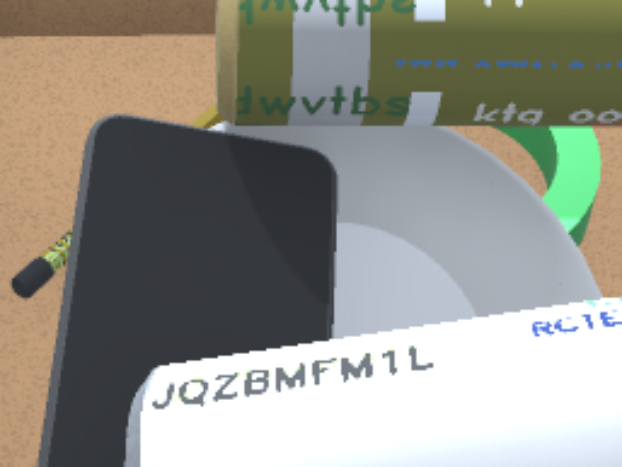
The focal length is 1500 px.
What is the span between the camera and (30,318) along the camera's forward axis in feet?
1.746

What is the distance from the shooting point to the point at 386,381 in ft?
1.000

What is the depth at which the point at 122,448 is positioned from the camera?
37.4cm

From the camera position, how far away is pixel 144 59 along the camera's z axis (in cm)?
61.3

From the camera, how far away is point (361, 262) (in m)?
0.446

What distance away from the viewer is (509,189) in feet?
1.491

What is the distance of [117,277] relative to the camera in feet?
1.296

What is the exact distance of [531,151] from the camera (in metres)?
0.585
